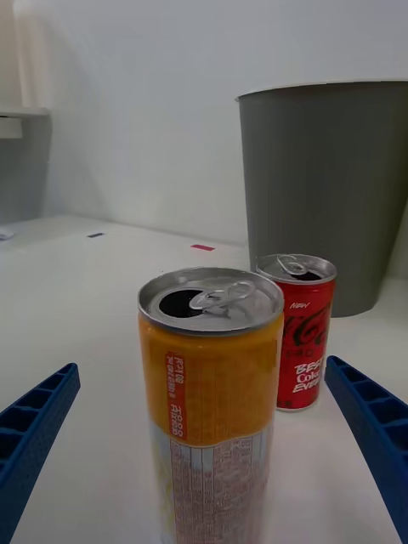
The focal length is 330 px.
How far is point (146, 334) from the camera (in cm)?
10.9
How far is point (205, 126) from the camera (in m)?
0.591
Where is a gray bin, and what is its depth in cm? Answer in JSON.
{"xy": [339, 174], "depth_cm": 30.3}
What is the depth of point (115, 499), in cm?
18.5
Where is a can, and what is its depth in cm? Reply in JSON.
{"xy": [212, 358], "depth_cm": 10.1}
